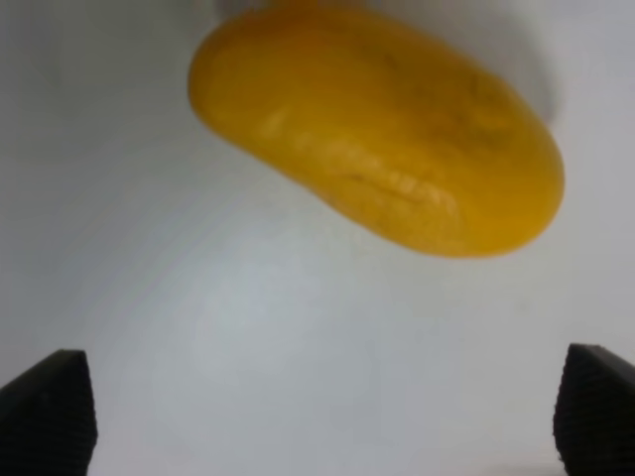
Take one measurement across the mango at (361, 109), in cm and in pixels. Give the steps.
Real size ≈ 11.4 cm
Endpoints: (224, 25), (548, 224)
Apparent size = √((548 - 224)² + (224 - 25)²) = 380 px
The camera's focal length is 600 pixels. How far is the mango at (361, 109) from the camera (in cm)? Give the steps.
Depth = focal length × real size / apparent size = 600 × 11.4 / 380 = 18.0 cm
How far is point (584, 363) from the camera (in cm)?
10.6
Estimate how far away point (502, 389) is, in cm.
25.7
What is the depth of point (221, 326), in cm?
24.3
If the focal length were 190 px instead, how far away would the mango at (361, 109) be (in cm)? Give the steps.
Depth = focal length × real size / apparent size = 190 × 11.4 / 380 = 5.7 cm
